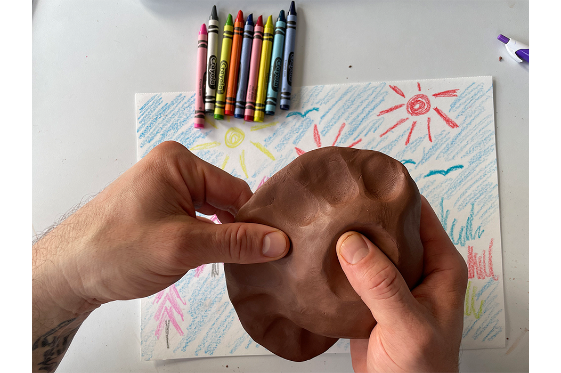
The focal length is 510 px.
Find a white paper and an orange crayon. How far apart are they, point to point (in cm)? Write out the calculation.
White paper: pixel (358, 121), depth ~ 42.7 cm
Orange crayon: pixel (234, 64), depth ~ 43.2 cm
Offset in the image plane ~ 11.6 cm
Depth offset = 43.2 - 42.7 = 0.5 cm
Distance = sqrt(offset in the image plane**2 + depth offset**2) = sqrt(11.6**2 + 0.5**2) = 11.6 cm
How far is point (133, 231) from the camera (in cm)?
28.1
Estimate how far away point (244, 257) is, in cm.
29.1
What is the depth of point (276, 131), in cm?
43.2
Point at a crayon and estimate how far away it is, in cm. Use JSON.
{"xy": [211, 62], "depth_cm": 43.4}
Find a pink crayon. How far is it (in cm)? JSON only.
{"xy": [253, 71], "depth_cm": 43.1}
